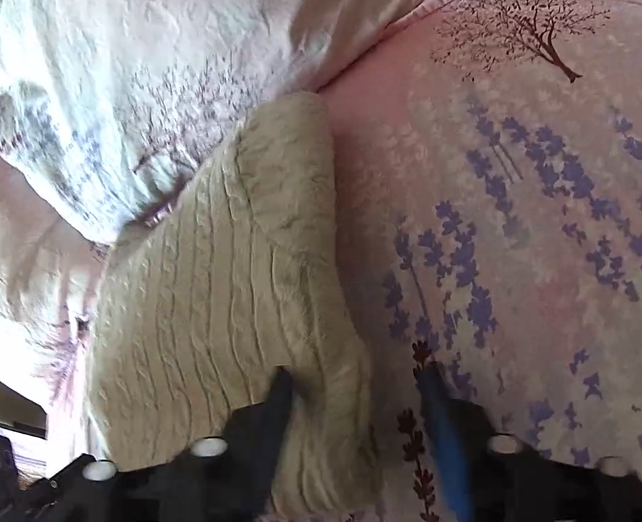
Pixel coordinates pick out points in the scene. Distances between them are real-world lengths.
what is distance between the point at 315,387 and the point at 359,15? Roughly 236 mm.
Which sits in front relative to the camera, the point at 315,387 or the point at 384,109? The point at 315,387.
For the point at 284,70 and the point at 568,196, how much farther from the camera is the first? Roughly 115 mm.
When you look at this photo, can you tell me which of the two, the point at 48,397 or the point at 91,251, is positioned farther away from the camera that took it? The point at 48,397.
